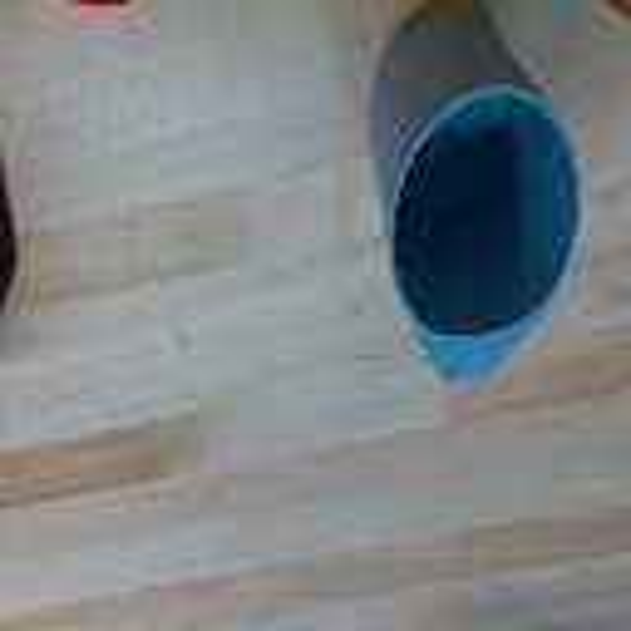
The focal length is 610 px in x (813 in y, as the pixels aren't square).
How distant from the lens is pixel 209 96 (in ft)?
1.041

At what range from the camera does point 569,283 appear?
364mm

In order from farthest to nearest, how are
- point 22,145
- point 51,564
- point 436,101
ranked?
1. point 51,564
2. point 22,145
3. point 436,101

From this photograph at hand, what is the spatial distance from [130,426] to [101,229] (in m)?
0.103

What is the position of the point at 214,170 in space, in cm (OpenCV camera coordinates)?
(-5.5, -5.9, 33.2)

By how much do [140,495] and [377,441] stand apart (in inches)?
6.38

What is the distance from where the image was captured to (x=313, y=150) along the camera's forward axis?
32.9cm

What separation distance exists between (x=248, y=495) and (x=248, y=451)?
0.029 m

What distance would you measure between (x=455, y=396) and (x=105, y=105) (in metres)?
0.243

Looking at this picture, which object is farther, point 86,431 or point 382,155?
point 86,431

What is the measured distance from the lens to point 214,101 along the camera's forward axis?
31.8 centimetres

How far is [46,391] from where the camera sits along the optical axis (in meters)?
0.382

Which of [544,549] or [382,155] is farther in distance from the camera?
[544,549]

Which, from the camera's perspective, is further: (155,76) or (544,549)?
(544,549)

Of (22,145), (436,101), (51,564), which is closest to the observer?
(436,101)

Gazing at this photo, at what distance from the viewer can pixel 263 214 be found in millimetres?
342

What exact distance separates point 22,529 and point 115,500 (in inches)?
2.73

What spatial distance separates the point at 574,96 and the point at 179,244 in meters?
0.222

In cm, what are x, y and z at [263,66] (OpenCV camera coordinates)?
(-2.7, -9.5, 31.3)

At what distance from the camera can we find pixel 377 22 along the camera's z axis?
0.307 metres

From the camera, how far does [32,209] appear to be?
0.338 meters

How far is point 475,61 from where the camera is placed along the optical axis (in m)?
0.252

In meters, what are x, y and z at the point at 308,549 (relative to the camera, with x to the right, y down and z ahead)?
(-0.006, 0.126, 0.436)
